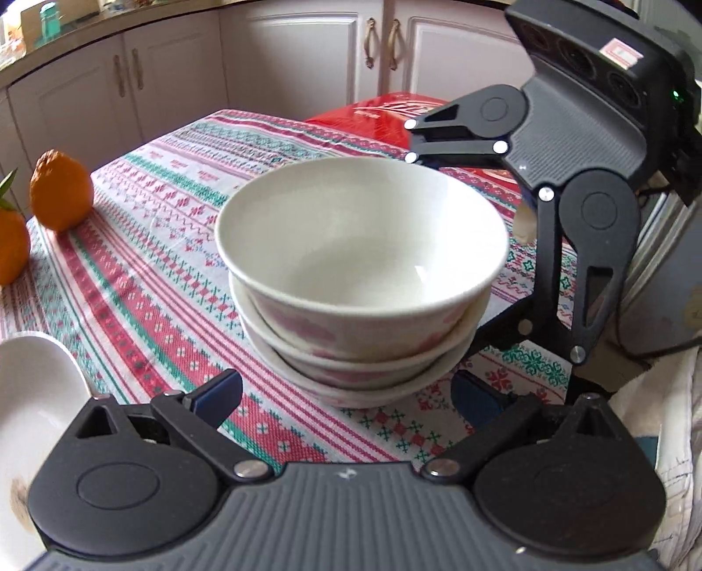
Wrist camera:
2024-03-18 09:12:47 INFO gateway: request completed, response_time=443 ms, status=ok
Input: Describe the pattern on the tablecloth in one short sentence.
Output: The tablecloth has bands of stripes and small geometric motifs.
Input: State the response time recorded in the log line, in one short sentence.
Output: The recorded response time is 443 ms.
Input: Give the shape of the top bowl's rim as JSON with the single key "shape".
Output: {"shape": "round"}
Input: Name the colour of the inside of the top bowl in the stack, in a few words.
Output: Creamy white
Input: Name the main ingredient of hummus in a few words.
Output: Chickpeas
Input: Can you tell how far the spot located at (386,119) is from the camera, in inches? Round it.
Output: 19 in.
